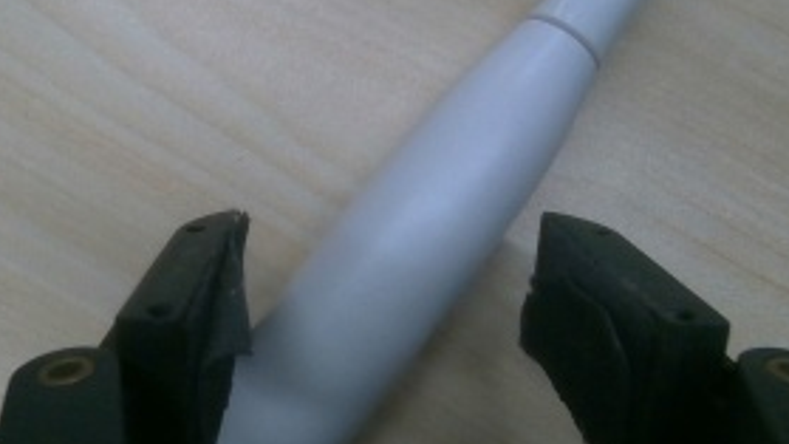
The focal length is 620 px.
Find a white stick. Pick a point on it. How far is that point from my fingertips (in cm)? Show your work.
Where the fingertips would meet: at (381, 250), depth ~ 11.2 cm
White stick: at (386, 275), depth ~ 10.9 cm
Ahead = object depth - fingertip depth = 10.9 - 11.2 = -0.3 cm
Right of the fingertips ~ 0.1 cm
Down from the fingertips ~ 0.4 cm
Straight-line distance = sqrt(ahead**2 + right**2 + down**2) = sqrt((-0.3)**2 + 0.1**2 + 0.4**2) = 0.5 cm
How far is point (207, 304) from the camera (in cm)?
7.5
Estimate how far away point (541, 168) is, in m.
0.117
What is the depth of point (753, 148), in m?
0.123
